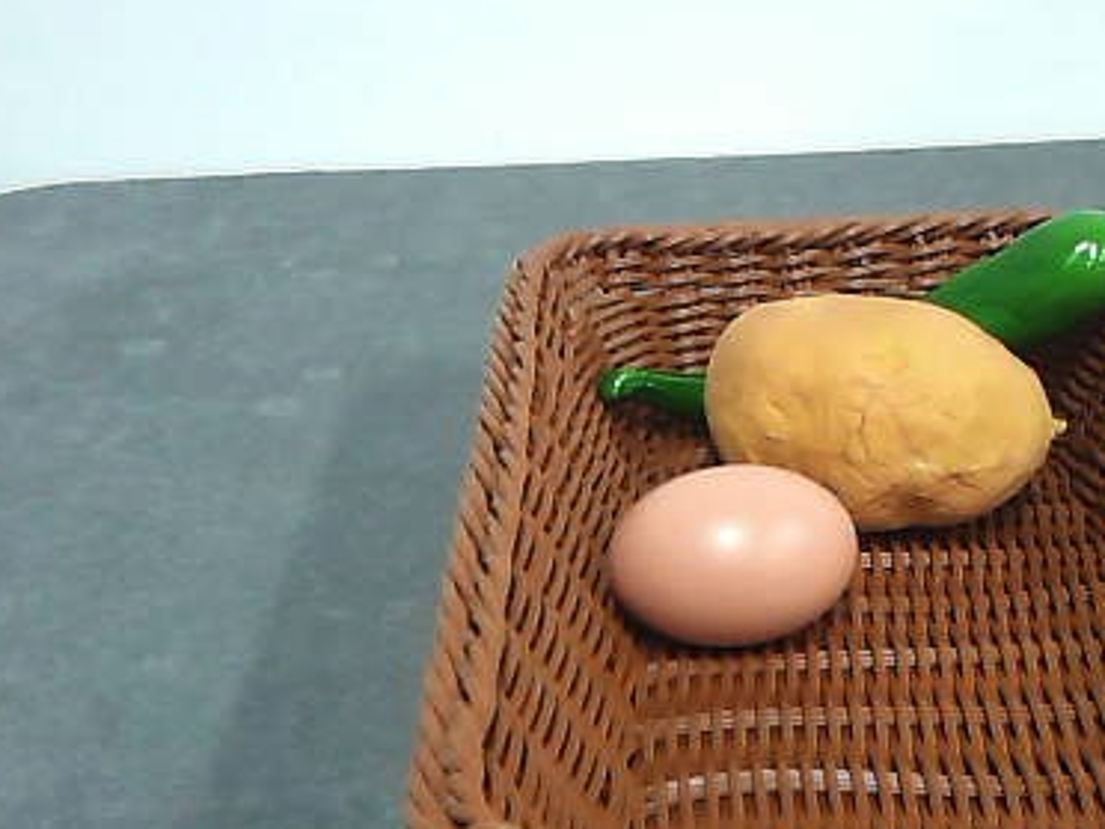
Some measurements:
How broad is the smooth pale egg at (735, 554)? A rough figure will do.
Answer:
Something like 6 centimeters.
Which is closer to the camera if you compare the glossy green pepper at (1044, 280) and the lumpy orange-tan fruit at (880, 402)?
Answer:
The lumpy orange-tan fruit is closer.
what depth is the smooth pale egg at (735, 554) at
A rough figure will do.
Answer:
Roughly 31 centimeters from the viewpoint.
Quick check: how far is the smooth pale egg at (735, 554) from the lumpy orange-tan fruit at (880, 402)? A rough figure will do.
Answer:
It's about 6 centimeters.
